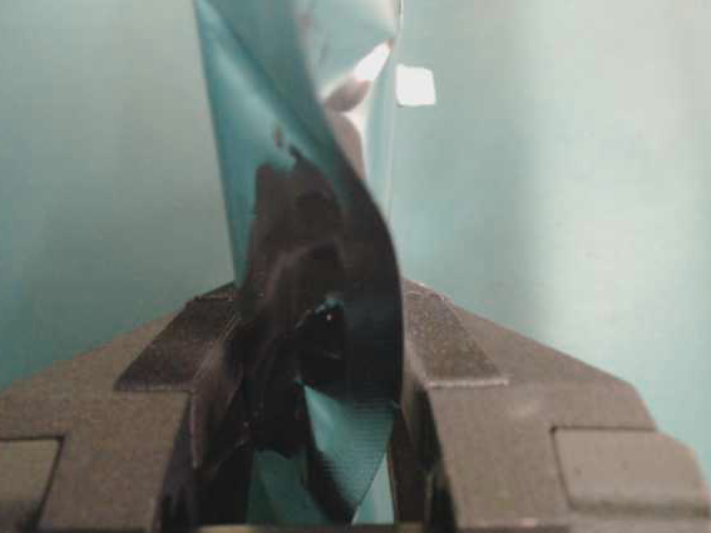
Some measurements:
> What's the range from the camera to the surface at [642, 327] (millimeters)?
Around 170 mm.
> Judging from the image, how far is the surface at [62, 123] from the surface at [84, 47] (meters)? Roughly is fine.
I get 0.02 m.
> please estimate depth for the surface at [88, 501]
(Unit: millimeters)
Close to 81 mm.
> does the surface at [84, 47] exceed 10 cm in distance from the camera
Yes
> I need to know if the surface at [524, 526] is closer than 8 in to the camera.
Yes
